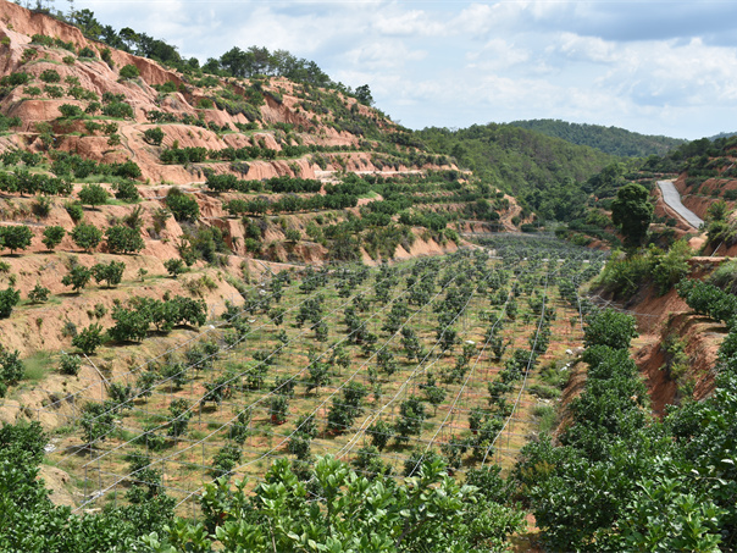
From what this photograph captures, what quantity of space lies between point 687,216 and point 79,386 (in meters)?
69.4

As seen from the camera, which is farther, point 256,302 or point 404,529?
point 256,302

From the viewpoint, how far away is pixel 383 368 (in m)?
29.3

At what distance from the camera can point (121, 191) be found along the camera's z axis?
1604 inches

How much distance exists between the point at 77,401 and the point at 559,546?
64.5 feet

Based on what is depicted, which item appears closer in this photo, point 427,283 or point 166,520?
point 166,520

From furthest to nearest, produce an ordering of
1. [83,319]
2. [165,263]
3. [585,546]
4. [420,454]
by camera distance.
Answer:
1. [165,263]
2. [83,319]
3. [420,454]
4. [585,546]

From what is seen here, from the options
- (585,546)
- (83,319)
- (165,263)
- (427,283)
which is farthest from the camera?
(427,283)

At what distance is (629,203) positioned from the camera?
49048mm

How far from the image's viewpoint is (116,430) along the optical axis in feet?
70.0

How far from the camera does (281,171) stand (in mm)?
68029

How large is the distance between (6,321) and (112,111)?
37.7 metres

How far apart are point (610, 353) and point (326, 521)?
1852 centimetres

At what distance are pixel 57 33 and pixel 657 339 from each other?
7250cm

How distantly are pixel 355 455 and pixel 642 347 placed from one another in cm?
1811

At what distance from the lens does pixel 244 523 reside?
7.78 meters

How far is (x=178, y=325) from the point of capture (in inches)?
1286

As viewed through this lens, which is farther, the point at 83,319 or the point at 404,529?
the point at 83,319

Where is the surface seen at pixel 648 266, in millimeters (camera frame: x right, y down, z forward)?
(19387, -682, 39233)

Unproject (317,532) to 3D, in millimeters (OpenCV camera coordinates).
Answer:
(-702, 3535, 7679)

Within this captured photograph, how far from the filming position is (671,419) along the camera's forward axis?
15.6 m

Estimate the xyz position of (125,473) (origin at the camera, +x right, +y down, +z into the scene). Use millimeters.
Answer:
(-8294, 6686, 18753)

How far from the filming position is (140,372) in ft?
86.4
